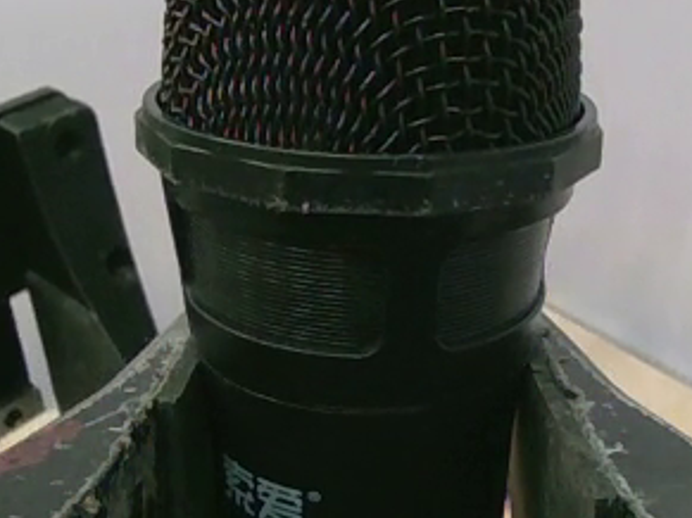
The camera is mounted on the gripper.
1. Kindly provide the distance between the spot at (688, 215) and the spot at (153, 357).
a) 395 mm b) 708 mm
b) 708 mm
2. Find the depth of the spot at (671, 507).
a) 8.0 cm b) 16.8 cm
a) 8.0 cm
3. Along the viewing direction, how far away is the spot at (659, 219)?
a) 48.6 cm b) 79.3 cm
b) 79.3 cm
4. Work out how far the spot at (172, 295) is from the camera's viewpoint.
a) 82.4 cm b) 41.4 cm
a) 82.4 cm
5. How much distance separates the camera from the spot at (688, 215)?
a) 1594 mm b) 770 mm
b) 770 mm
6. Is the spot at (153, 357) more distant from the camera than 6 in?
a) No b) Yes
a) No
